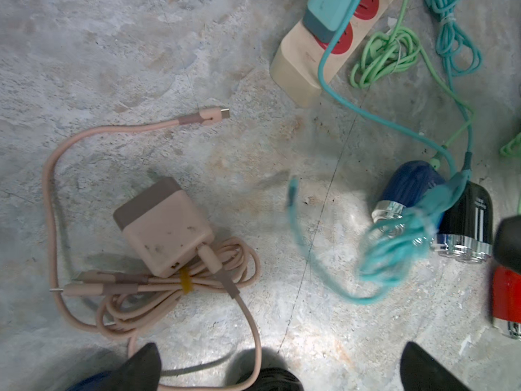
(1) Lateral offset, tool tip to the pink charger in metres? Just the number. Positive means right.
Solution: -0.069
(2) Tell me how much farther the gripper must advance to line up with the pink charger. Give it in metres. Just the number.
Solution: 0.063
(3) Given the gripper's current pointing direction, how far ahead of the fingertips is the cream power strip in metres? Just the number.
Solution: 0.150
(4) to point at the cream power strip how must the gripper move in left right and up down
Give it in metres. Just the number. Use signs: + is right and up.
Solution: [0.014, 0.098]
(5) What vertical correction in the tool frame aligns the tool tip with the pink charger in metres? Just the number. Positive means up.
Solution: 0.017
(6) How far to go forward till I'm level with the black shaver in metres? Just the number.
Solution: 0.129
(7) From the wrist camera view, is the black shaver on the gripper's left side? Write 1 for yes and 0 for no.
Solution: 0
